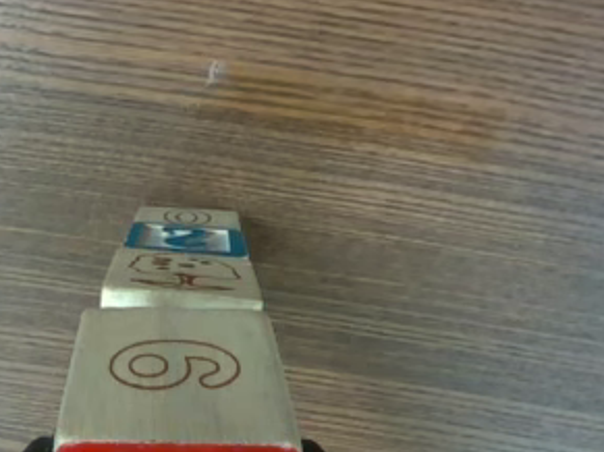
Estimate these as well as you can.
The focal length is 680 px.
Which of pixel (125, 32) or pixel (565, 212) is the shorter distance from the camera? Pixel (125, 32)
Pixel (470, 233) — depth? 8.8 inches
dist pixel (470, 233) to pixel (578, 110)? 1.9 inches
From the camera, how far is pixel (333, 227)? 8.6 inches
